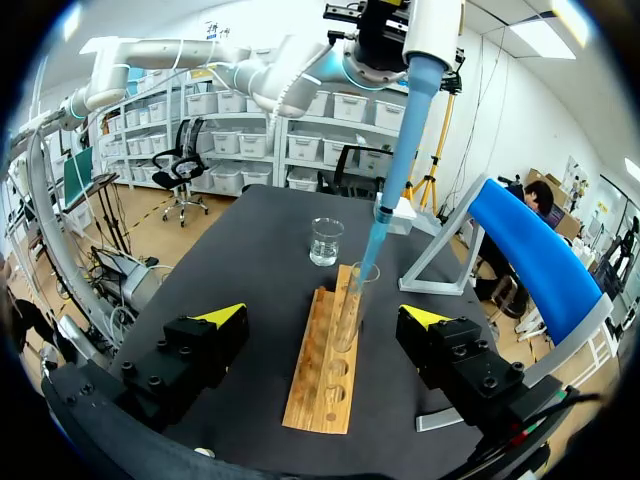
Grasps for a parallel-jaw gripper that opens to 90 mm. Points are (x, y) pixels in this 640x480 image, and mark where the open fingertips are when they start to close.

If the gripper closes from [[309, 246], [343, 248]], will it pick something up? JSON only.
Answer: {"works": true}

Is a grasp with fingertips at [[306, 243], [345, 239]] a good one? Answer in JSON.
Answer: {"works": true}

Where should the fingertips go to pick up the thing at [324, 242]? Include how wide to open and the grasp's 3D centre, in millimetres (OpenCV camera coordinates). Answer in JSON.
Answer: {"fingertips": [[306, 235], [345, 242]], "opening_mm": 84, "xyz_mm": [4, 11, 438]}

